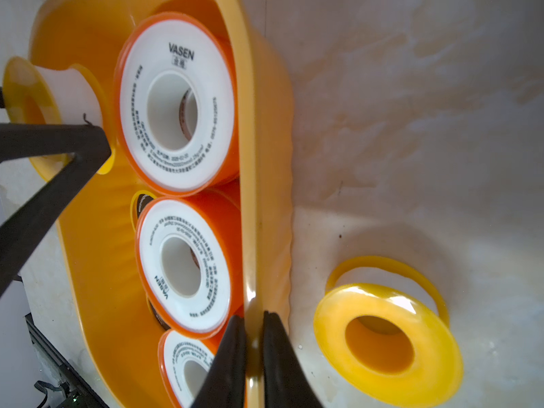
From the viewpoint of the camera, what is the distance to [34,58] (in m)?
0.122

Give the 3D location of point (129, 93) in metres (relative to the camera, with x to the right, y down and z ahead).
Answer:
(-0.073, -0.053, 0.110)

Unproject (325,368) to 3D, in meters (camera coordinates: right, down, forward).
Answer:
(0.034, 0.101, 0.157)

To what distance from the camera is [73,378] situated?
435 mm

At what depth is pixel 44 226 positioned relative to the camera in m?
0.098

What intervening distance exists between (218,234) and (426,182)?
0.318ft

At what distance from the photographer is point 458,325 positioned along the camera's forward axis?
117 mm

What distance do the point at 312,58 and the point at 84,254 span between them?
0.667 ft

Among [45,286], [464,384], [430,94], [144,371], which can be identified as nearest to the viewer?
[430,94]

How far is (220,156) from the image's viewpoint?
96 mm

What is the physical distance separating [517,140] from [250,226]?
0.345ft

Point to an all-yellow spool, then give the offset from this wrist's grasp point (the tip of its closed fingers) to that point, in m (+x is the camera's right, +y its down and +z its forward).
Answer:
(69,92), offset (-0.099, -0.102, 0.014)

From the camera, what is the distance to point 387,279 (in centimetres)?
11.2

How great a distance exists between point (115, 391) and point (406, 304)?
208 millimetres

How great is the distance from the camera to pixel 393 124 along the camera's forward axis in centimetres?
10.9

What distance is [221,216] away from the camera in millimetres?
110

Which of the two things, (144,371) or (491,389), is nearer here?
(491,389)

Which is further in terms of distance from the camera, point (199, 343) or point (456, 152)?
point (199, 343)
